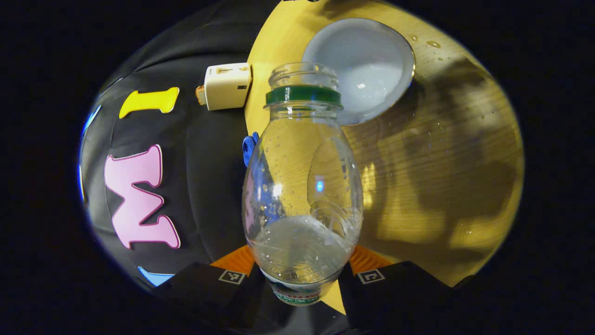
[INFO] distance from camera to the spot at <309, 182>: 6.2 cm
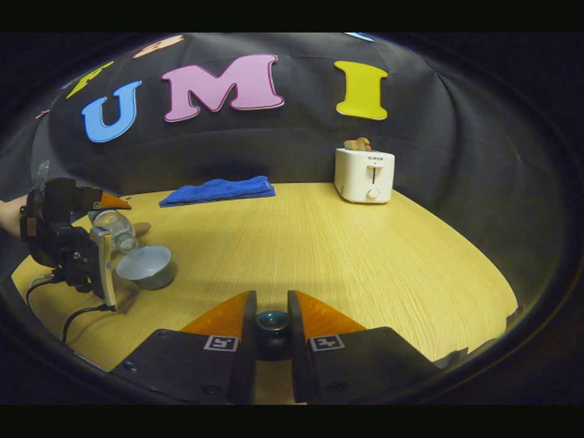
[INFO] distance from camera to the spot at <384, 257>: 27.7 cm
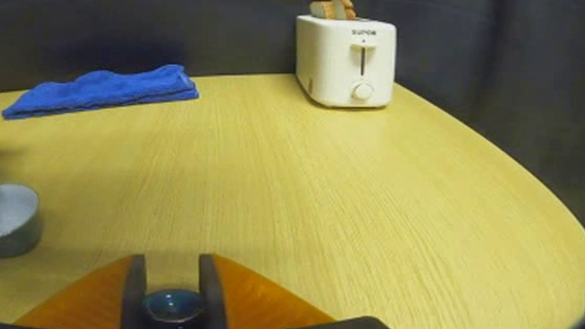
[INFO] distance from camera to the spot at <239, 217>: 28.0 cm
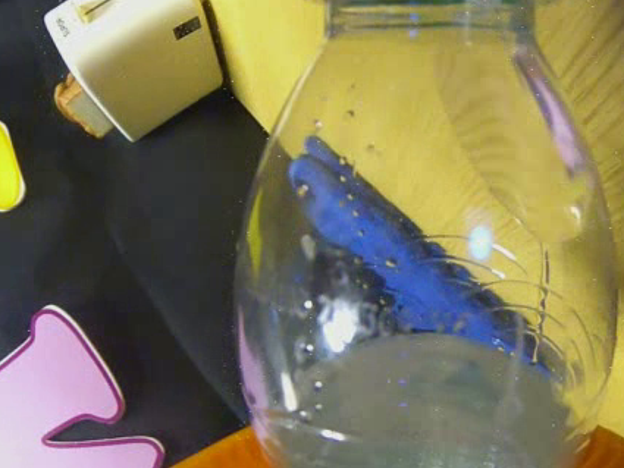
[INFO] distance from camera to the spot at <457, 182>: 6.4 cm
